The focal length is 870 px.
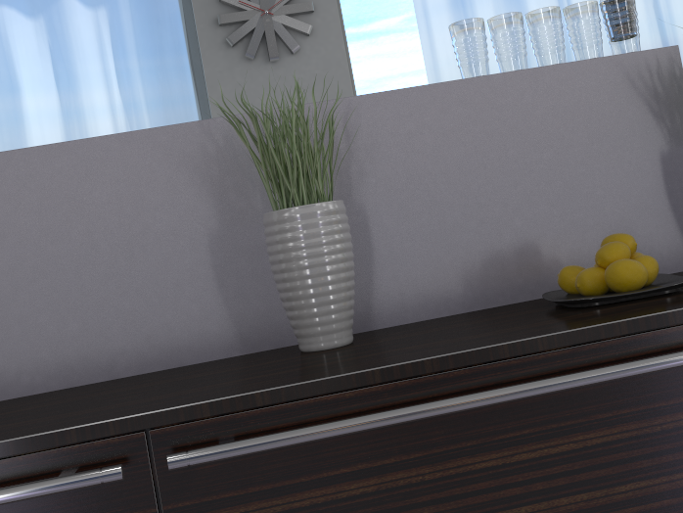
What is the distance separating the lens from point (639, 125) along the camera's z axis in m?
1.73

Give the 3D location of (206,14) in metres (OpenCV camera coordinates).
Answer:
(-0.70, -1.26, 4.46)

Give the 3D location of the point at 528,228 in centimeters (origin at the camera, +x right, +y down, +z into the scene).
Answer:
(36, -5, 170)

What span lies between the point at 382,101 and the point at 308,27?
2.97 meters

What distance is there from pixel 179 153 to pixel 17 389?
0.52 meters

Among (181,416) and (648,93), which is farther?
(648,93)

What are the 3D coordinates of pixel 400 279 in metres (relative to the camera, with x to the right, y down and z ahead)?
(0.11, 0.04, 1.66)

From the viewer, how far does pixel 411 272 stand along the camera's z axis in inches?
65.5

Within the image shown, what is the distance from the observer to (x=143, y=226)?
1.60m

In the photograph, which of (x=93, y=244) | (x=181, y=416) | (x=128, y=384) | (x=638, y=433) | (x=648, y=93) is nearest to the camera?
(x=181, y=416)

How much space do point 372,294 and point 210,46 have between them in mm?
3129

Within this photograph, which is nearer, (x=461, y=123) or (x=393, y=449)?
(x=393, y=449)

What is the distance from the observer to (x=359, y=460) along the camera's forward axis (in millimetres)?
1173

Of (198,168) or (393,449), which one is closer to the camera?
(393,449)

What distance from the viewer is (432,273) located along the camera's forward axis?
167 centimetres

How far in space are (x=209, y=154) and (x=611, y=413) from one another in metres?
0.84

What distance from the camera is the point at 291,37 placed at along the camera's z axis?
14.7ft

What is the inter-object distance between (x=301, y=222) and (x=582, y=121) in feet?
2.10

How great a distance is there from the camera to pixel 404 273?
166cm

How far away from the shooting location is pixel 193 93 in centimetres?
453

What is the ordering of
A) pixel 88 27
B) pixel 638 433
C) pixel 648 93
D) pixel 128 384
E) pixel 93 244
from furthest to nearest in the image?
pixel 88 27
pixel 648 93
pixel 93 244
pixel 128 384
pixel 638 433

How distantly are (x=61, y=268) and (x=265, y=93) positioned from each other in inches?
120

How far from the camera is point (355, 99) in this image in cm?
165
